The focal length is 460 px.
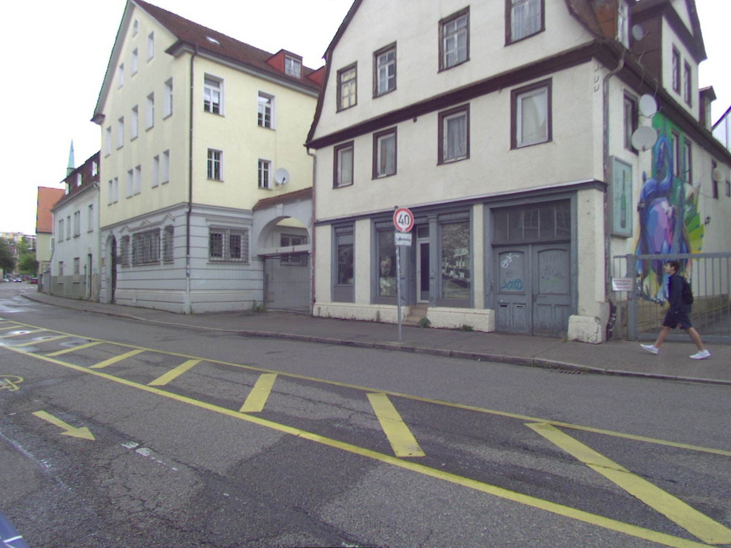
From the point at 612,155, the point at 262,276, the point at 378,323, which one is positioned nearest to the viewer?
the point at 612,155

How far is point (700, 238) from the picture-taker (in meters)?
17.3

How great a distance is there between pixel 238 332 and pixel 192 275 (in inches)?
256

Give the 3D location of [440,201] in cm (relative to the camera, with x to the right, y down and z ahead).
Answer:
(220, -210, 1366)

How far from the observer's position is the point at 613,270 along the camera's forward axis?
11.3m

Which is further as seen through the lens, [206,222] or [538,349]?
[206,222]

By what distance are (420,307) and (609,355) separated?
6280mm

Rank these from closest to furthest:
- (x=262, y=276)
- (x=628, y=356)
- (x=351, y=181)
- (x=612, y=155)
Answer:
(x=628, y=356) → (x=612, y=155) → (x=351, y=181) → (x=262, y=276)

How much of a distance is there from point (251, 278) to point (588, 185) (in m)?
14.5

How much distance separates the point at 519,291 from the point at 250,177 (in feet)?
43.8

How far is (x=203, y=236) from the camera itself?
19.2m

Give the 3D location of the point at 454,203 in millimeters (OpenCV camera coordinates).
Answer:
(2547, -1973, 13261)

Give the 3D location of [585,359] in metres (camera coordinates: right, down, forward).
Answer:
(4.21, 1.59, 9.06)

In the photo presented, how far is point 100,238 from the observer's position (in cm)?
2711

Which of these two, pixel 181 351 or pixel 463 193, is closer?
pixel 181 351

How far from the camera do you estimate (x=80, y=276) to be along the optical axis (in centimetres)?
3012

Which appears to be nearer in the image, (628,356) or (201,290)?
(628,356)

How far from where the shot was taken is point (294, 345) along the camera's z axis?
36.8 feet

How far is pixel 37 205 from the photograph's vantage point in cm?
5373

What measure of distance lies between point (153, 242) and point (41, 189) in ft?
156

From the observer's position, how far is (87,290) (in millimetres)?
28651

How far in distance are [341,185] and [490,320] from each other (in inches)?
294

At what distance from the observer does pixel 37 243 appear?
2008 inches
